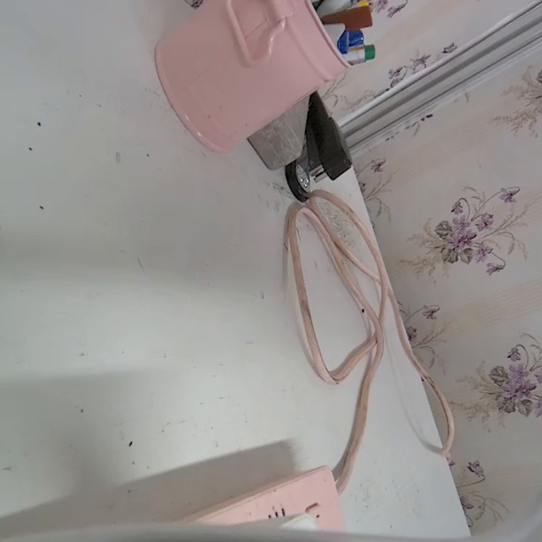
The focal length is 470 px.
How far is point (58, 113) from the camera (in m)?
0.244
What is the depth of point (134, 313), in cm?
24.2
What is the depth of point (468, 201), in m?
0.691
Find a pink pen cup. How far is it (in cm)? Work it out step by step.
Position in the image: (250, 56)
Opposite edges: (170, 102), (310, 4)
Apparent size = √((310 − 170)² + (102 − 4)²) = 171 px
Physical size ≈ 11.2 cm
Depth = focal length × physical size / apparent size = 470 × 11.2 / 171 = 30.8 cm
